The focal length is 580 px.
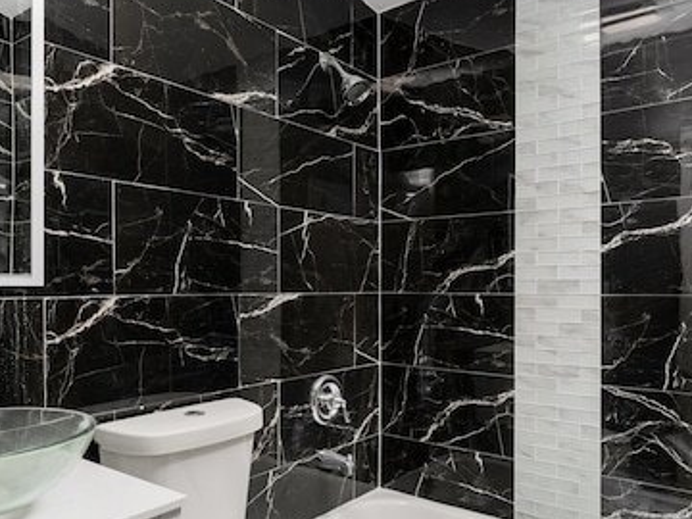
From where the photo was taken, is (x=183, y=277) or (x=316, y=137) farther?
(x=316, y=137)

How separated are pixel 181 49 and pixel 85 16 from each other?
0.98ft

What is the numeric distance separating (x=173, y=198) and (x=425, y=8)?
1419 millimetres

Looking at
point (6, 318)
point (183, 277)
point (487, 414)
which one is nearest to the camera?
point (6, 318)

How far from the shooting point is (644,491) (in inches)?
74.0

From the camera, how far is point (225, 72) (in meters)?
1.92

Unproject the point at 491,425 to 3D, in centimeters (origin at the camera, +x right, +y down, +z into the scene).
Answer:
(57, 65, 223)

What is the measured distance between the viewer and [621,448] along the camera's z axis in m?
1.93

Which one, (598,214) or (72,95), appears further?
(598,214)

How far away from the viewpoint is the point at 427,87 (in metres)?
2.46

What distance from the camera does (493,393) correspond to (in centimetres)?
222

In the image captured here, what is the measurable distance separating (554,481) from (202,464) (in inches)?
51.1

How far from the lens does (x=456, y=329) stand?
2332 millimetres

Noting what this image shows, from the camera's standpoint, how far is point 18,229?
1401 millimetres

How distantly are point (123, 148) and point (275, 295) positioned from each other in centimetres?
70

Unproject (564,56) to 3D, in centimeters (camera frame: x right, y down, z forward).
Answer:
(79, -73, 213)

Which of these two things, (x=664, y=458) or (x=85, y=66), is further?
(x=664, y=458)

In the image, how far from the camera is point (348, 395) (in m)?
2.34

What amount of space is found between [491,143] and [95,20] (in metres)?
1.42

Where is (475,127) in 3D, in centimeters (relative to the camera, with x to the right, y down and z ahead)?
(51, -52, 232)

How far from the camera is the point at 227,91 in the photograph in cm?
192

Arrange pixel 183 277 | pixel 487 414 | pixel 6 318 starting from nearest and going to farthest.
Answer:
pixel 6 318 → pixel 183 277 → pixel 487 414

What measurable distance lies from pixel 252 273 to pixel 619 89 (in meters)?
1.39
